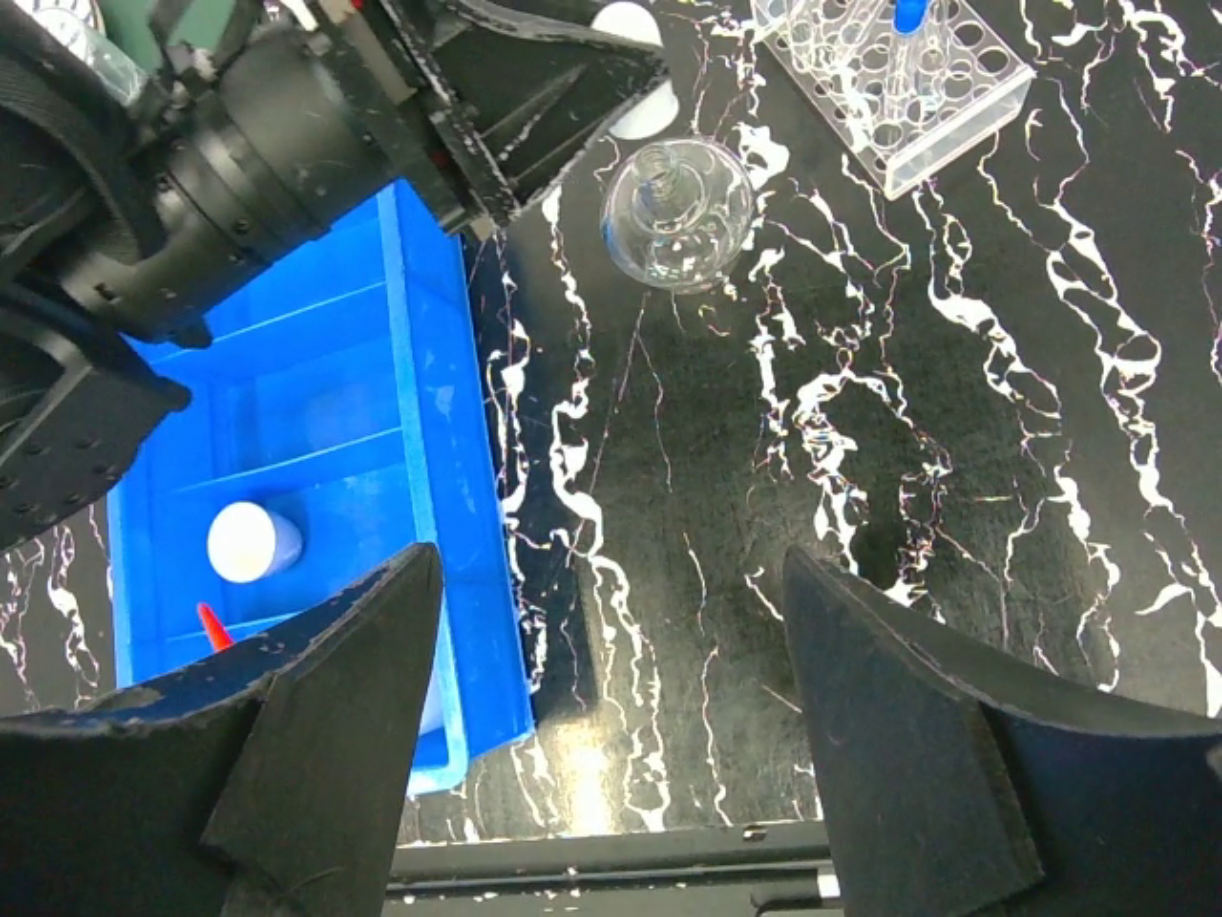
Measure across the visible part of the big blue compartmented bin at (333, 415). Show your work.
Actual size ~ 20.7 cm
Edges: (111, 533), (492, 475)
Size in the image = sqrt((492 - 111)**2 + (533 - 475)**2) = 385 px
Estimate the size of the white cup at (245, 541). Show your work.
Actual size ~ 5.0 cm
Edges: (209, 541), (300, 541)
Size in the image = 300 - 209 = 91 px
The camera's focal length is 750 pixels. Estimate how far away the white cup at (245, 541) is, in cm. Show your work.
Depth = focal length * actual size / size in the image = 750 * 5.0 / 91 = 41.2 cm
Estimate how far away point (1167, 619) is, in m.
0.33
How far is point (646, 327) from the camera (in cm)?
42.1
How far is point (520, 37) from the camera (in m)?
0.23
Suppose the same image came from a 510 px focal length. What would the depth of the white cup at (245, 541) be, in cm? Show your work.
Depth = focal length * actual size / size in the image = 510 * 5.0 / 91 = 28.0 cm
